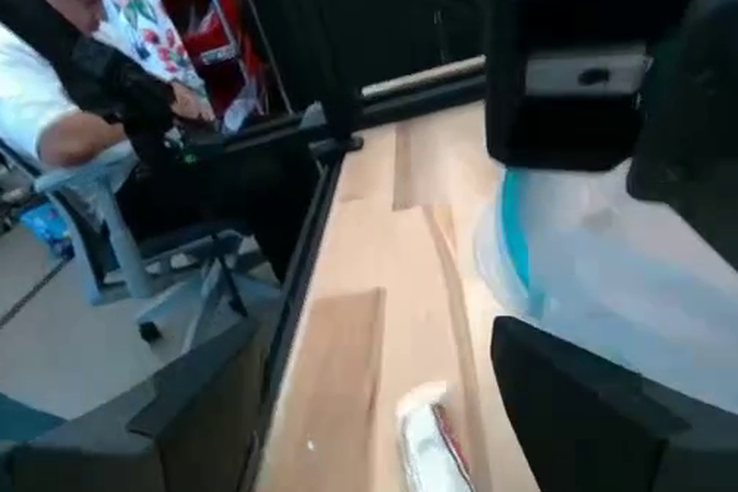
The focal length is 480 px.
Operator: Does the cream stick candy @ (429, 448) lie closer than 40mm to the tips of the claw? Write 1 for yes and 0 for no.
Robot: 0
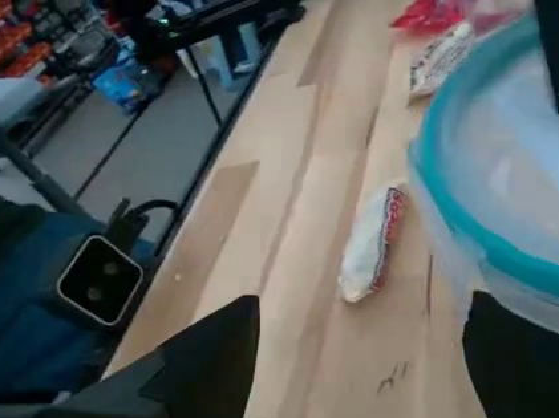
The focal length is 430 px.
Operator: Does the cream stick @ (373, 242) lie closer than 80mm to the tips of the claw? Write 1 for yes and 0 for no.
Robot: 0
